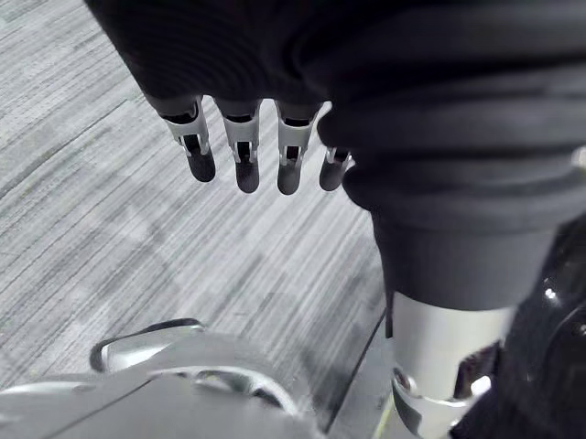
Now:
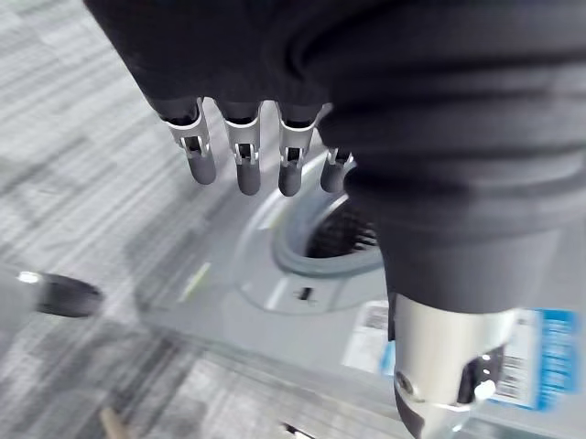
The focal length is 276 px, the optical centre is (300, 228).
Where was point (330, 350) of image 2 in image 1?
out of view
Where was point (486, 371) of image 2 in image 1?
on the gripper
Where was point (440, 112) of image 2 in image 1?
on the gripper
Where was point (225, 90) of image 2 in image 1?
on the gripper
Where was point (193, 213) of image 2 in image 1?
[344, 315]
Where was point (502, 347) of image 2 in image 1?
on the gripper
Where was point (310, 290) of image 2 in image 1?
out of view
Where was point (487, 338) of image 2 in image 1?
on the gripper
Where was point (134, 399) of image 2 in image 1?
out of view
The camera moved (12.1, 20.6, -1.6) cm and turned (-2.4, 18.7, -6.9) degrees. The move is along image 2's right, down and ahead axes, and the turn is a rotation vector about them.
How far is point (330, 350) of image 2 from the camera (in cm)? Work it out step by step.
Match in image 1: out of view, so can't triangulate
Estimated depth ≈ 26.5 cm
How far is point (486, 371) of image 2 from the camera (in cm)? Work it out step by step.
Match in image 1: it moves with the camera, so can't triangulate
Estimated depth ≈ 7.0 cm
